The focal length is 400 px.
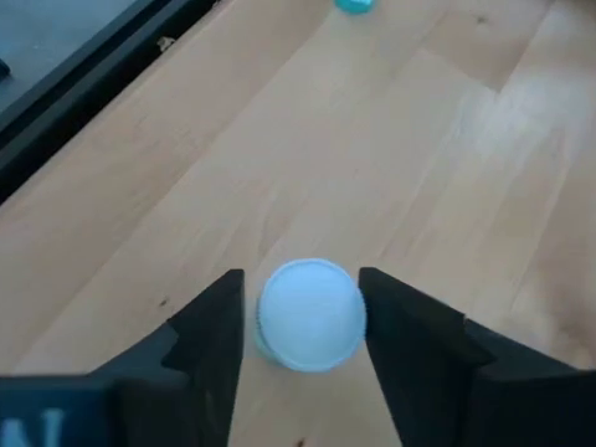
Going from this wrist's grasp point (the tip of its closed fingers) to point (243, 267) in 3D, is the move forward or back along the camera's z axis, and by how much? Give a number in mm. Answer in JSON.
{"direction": "forward", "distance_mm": 50}

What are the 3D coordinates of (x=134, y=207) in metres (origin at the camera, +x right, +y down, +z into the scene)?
(-0.067, -0.006, 0.160)

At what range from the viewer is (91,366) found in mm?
138

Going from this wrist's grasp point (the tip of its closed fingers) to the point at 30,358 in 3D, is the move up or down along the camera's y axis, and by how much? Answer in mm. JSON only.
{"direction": "down", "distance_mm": 29}

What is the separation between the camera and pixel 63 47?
1.062m

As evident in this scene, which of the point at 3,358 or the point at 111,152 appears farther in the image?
the point at 111,152

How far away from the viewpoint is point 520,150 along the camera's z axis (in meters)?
0.201

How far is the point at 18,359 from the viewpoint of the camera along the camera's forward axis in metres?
0.135

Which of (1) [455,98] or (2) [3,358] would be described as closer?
(2) [3,358]

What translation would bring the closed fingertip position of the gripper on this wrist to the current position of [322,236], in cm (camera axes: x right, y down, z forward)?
(0.7, -1.3, 6.0)

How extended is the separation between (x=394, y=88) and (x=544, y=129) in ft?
0.255

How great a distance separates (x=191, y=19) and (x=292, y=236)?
0.127 metres

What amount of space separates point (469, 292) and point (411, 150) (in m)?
0.068

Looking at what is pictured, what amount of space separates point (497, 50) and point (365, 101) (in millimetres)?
84

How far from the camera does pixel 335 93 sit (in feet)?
0.640

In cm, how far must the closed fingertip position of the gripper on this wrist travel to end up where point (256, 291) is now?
5.2

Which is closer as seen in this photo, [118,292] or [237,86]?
[118,292]

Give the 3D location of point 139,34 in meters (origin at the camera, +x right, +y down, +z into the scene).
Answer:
(-0.075, -0.090, 0.186)

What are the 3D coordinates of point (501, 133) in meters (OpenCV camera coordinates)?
(0.098, -0.044, 0.203)

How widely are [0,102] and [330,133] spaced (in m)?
1.145

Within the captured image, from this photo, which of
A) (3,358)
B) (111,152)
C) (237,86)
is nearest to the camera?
(3,358)

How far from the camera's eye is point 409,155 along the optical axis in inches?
7.46

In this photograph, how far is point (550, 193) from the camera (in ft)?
0.641

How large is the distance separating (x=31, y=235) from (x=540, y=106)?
244 mm

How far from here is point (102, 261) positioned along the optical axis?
0.151 m

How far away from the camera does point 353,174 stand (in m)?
0.182

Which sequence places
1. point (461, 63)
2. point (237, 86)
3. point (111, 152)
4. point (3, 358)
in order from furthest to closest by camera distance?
point (461, 63) > point (237, 86) > point (111, 152) > point (3, 358)
